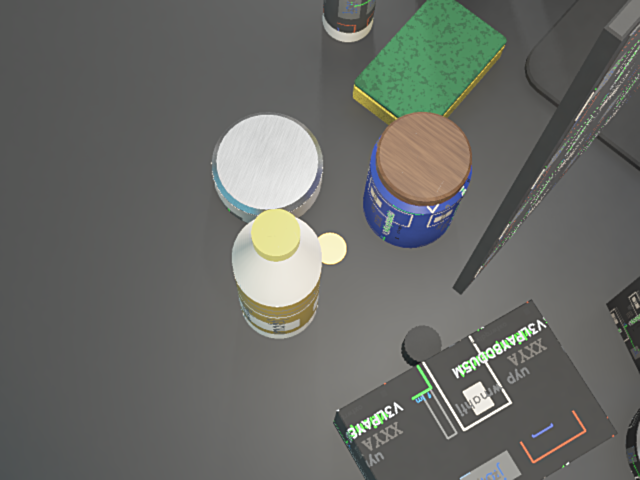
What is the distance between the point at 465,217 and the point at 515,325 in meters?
0.124

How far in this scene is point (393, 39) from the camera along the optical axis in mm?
840

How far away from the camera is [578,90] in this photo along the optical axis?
42.3cm

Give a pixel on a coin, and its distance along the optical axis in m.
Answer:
(332,248), 0.817 m

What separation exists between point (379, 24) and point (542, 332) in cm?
30.2

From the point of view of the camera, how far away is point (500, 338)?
2.400 ft

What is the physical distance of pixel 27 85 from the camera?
85.3 cm

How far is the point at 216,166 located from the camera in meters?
0.800

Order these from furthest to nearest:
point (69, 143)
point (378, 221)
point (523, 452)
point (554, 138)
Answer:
1. point (69, 143)
2. point (378, 221)
3. point (523, 452)
4. point (554, 138)

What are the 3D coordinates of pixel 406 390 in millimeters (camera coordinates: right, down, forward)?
(59, 103, 719)

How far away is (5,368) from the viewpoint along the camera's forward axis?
785mm

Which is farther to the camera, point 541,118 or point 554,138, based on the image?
point 541,118

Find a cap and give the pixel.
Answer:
[420,344]

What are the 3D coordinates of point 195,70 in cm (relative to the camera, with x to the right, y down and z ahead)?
(-10.2, -13.8, 86.0)

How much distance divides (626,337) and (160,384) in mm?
352

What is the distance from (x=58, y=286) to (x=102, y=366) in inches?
2.83

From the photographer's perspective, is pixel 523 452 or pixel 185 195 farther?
pixel 185 195

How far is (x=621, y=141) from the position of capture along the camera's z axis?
84.1 cm

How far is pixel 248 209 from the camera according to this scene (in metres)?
0.792
